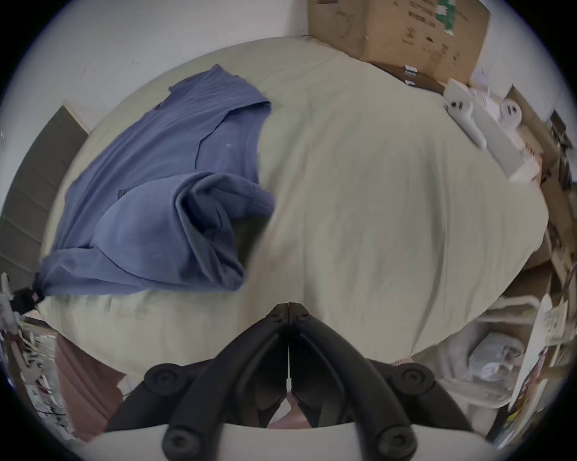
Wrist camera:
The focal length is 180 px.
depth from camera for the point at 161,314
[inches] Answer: Close to 4.9 in.
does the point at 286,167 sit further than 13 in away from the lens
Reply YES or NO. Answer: NO
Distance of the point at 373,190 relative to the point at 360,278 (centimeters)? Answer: About 8.0 cm, straight-line.
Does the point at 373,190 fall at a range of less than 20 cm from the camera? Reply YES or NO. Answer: YES
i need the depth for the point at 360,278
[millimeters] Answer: 123 mm from the camera.
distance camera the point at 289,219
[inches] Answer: Roughly 5.7 in from the viewpoint.
